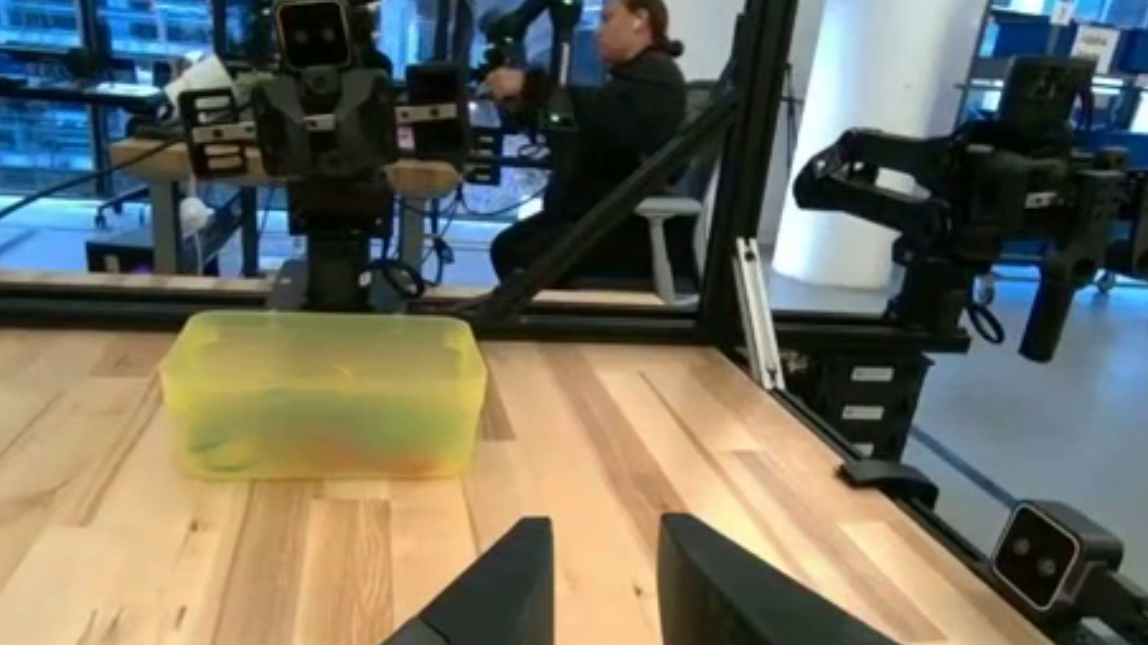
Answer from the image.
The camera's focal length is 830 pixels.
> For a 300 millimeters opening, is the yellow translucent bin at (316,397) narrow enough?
Yes
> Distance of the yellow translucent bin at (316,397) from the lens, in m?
0.468 meters
